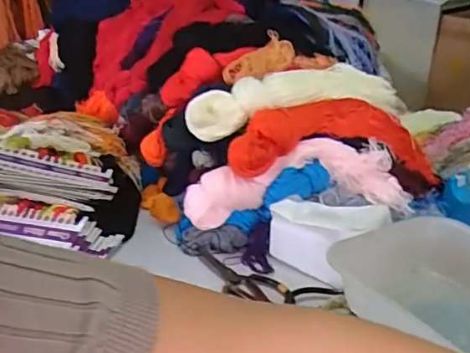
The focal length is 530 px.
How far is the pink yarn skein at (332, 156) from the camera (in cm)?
85.1
